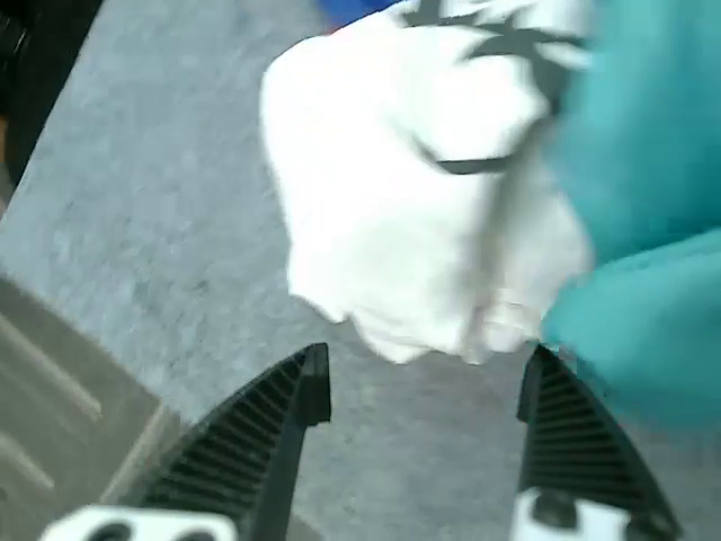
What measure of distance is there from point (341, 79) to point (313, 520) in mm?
231

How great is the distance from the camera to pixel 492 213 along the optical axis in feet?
0.654

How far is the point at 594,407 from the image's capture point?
10.3 cm

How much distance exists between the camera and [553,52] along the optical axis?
0.154 meters

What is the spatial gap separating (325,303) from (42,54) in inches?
31.64

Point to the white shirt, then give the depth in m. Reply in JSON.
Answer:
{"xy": [417, 215], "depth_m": 0.177}

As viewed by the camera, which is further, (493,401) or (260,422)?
(493,401)

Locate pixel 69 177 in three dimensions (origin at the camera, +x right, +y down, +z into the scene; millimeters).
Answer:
(-192, -63, 340)

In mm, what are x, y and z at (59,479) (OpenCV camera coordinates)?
(-755, 524, 1286)

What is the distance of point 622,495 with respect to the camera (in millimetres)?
82

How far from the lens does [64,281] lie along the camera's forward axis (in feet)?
1.112

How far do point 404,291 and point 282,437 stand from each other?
0.109 meters

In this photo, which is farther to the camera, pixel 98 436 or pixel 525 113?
pixel 98 436

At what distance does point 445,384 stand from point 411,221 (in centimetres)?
11.8

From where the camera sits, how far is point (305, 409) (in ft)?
0.386

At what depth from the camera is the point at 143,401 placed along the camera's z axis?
1.214m

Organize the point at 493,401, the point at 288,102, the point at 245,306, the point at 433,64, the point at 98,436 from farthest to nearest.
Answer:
the point at 98,436 → the point at 245,306 → the point at 493,401 → the point at 288,102 → the point at 433,64

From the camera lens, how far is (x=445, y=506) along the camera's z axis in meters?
0.264
